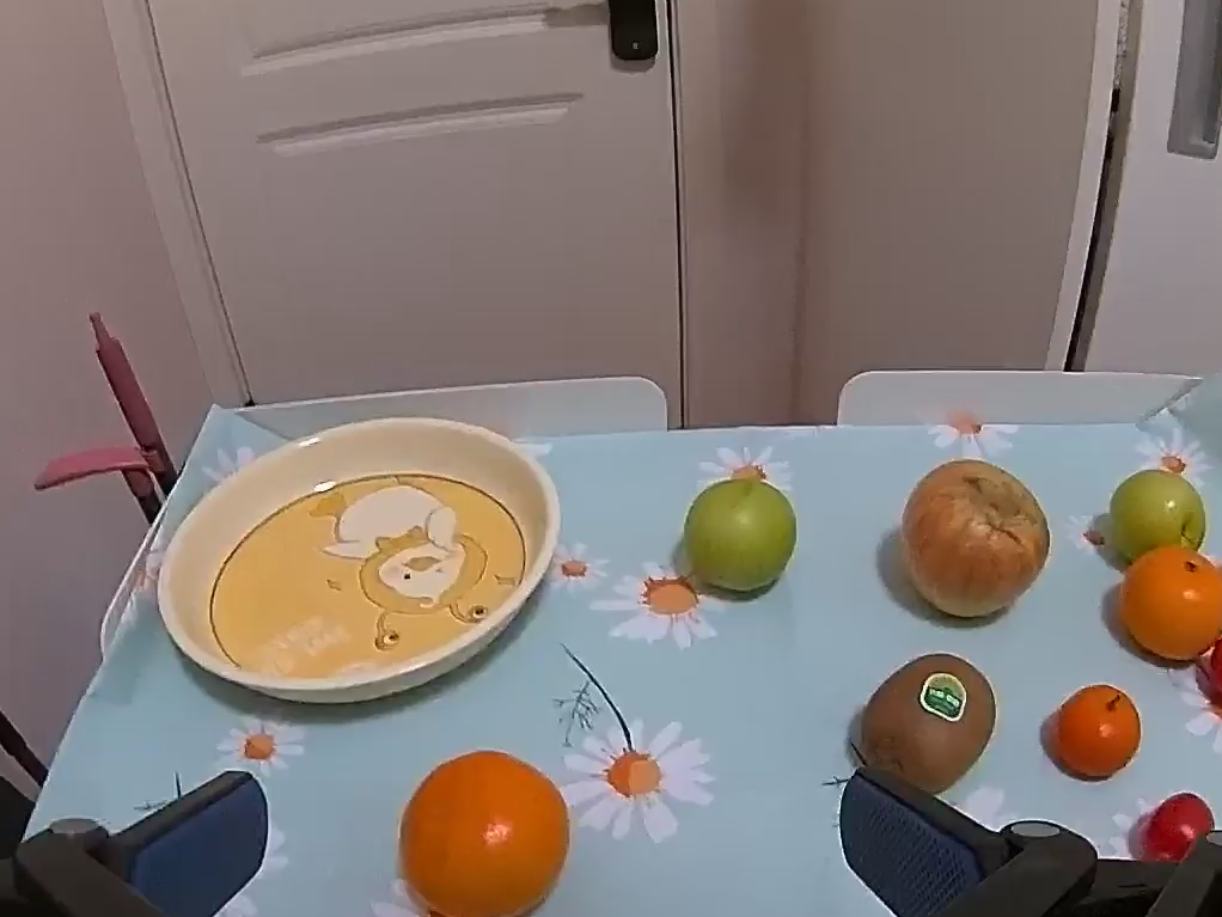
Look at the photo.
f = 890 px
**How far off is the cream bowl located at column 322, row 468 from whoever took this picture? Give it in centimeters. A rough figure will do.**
50 centimeters

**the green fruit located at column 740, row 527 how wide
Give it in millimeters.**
52 millimeters

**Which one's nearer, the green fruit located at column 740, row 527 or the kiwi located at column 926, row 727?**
the kiwi

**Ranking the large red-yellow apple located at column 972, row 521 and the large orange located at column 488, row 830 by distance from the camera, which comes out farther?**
the large red-yellow apple

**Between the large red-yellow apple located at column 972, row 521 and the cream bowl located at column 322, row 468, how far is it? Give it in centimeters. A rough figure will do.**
35 centimeters

